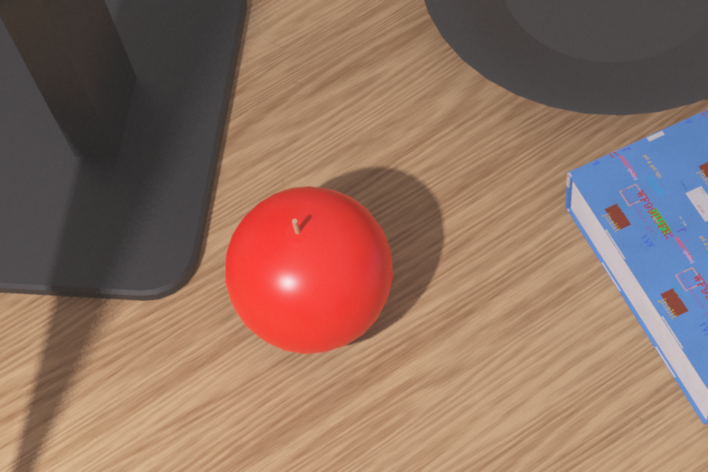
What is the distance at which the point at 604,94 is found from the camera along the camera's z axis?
0.720m

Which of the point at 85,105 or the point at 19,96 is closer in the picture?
the point at 85,105

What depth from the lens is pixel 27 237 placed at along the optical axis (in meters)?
0.722

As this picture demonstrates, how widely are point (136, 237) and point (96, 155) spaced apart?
0.058 meters

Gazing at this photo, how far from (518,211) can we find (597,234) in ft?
0.158

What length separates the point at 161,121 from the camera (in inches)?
29.53

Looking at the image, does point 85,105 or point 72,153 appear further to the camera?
point 72,153

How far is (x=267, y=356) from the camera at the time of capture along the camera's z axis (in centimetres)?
68.3

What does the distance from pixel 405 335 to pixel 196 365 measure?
10.8 centimetres

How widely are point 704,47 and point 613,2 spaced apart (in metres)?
0.060

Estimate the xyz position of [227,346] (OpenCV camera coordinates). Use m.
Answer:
(-0.065, 0.057, 0.688)

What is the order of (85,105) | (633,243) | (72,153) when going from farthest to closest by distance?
(72,153) > (85,105) > (633,243)

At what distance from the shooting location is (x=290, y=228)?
2.066 feet

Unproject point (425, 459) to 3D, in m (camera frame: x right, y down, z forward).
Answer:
(0.034, 0.108, 0.647)

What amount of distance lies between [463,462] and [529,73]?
222mm

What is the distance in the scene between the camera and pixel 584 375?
2.163 feet

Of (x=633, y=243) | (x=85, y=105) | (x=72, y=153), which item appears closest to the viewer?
(x=633, y=243)

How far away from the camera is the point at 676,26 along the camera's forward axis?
75.1 cm

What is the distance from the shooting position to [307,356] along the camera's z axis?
680 millimetres

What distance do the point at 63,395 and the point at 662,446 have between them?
30.0 cm

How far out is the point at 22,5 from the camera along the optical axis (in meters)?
0.628

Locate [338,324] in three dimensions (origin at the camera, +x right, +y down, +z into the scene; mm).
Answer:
(-7, 42, 632)
